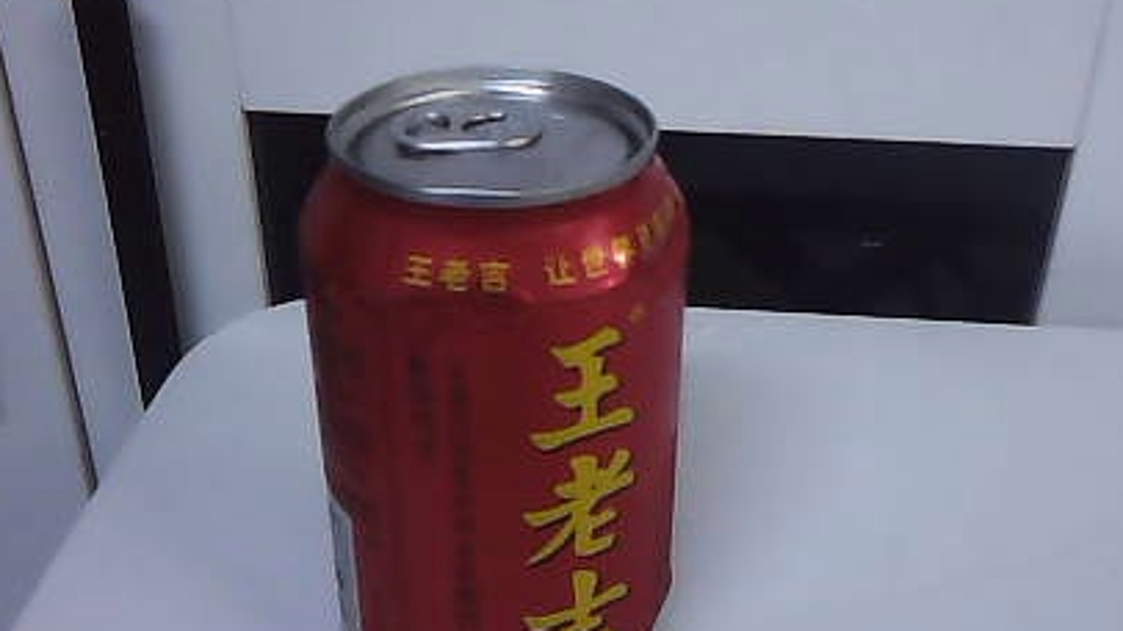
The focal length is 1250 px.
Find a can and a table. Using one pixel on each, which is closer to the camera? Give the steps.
Can: at (499, 408), depth ≈ 19.4 cm
Table: at (1041, 577), depth ≈ 28.1 cm
Compare the depths: 19.4 < 28.1
Answer: can
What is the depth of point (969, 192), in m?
0.40
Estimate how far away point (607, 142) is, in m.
0.20
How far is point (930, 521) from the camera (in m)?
0.30
